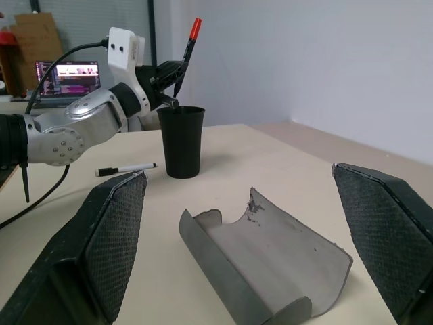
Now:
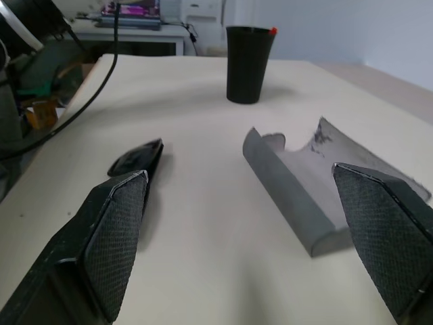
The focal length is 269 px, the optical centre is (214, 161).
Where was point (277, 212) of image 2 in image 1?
[217, 300]
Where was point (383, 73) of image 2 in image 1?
[308, 128]
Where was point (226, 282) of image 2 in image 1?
out of view
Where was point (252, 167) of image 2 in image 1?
[190, 250]
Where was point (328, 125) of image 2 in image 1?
[258, 195]
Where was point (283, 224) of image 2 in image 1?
[223, 314]
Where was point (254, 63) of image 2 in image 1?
[186, 140]
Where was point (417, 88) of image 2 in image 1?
[337, 139]
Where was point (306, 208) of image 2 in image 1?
[241, 294]
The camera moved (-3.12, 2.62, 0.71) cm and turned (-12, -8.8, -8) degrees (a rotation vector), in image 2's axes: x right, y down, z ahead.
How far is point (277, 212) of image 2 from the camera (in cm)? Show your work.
In image 1: (217, 300)
Lens distortion: small
With the camera's turn undone = (217, 300) rotated by (12, 8.8, 8) degrees = (242, 238)
Disparity in x = 242 - 277 = -35 px
Pixels from centre = 242 - 214 = 28 px
Depth = (focal length * move right - pixels from centre * move ahead) / disparity = (269 * (-3.12) - 28 * 0.71) / (-35) = (-839.28 - 19.88) / (-35) = -859.16 / (-35) = 24.5 cm
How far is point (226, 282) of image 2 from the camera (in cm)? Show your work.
In image 1: out of view, so can't triangulate
Depth by eye: about 18.4 cm
